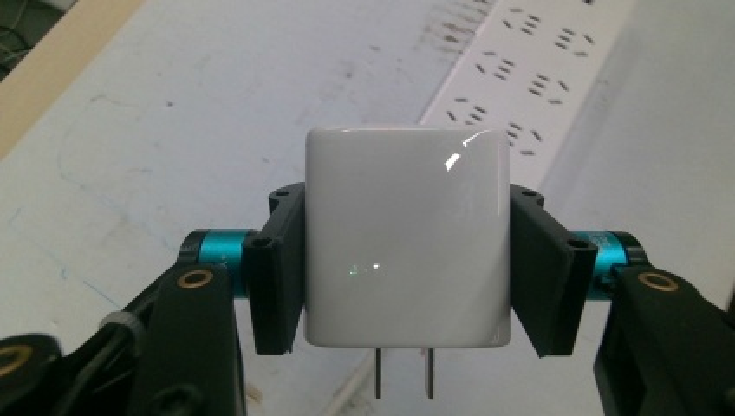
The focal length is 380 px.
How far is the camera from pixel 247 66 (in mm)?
310

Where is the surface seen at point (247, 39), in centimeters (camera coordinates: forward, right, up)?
(31.8, -10.3, 14.4)

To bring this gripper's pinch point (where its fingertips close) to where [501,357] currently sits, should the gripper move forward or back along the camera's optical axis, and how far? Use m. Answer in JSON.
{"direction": "forward", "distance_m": 0.117}

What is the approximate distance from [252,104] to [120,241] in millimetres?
142

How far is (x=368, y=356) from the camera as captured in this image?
238 mm

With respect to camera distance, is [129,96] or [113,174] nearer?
[113,174]

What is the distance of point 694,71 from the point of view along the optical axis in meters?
0.27

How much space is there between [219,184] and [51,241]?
0.13 meters

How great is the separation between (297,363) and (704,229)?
277mm

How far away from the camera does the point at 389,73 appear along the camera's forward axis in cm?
29.6

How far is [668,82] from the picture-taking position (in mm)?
273

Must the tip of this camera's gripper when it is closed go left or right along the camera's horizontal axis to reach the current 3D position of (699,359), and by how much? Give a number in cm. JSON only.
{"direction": "right", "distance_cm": 3.8}

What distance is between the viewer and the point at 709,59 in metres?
0.28

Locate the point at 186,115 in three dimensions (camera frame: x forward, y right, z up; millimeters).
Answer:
(302, -146, 75)

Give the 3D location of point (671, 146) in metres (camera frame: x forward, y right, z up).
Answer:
(0.260, 0.211, 0.043)

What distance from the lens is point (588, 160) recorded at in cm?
26.2

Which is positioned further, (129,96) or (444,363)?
(129,96)

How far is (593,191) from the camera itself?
10.05 inches

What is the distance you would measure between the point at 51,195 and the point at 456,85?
12.55 inches

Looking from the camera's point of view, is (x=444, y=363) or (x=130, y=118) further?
(x=130, y=118)

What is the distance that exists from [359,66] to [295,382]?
0.772 feet

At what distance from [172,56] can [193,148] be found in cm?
9.3

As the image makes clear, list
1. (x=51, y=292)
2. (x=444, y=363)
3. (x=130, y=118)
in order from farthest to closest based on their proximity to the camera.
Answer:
(x=130, y=118) > (x=51, y=292) > (x=444, y=363)

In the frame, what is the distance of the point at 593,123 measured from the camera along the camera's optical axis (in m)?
0.27

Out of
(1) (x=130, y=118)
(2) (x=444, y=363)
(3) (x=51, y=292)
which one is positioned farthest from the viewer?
(1) (x=130, y=118)

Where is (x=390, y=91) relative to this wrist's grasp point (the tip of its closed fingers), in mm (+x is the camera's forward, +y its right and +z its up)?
(178, 8, 98)

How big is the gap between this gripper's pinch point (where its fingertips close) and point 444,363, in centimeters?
15.3
